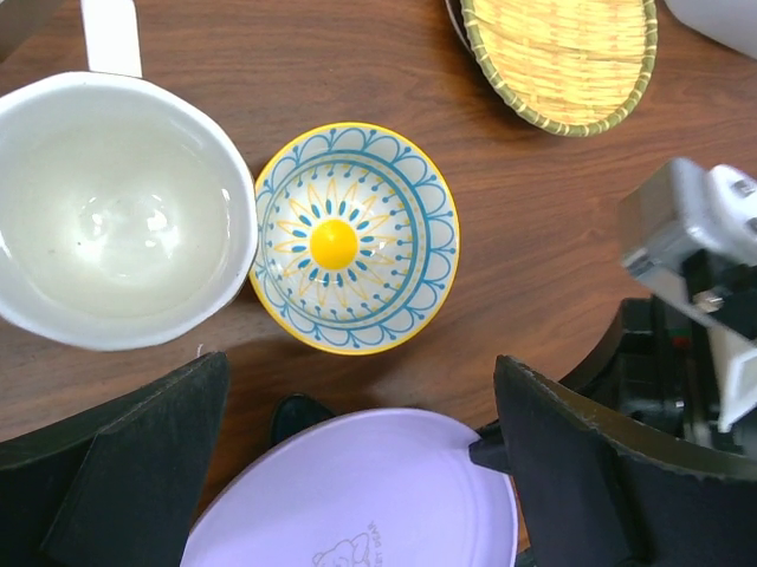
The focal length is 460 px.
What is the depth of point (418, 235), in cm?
28.2
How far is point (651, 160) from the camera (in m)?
0.437
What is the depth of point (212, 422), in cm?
13.1
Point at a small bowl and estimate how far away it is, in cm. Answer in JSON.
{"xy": [353, 272], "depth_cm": 28.7}
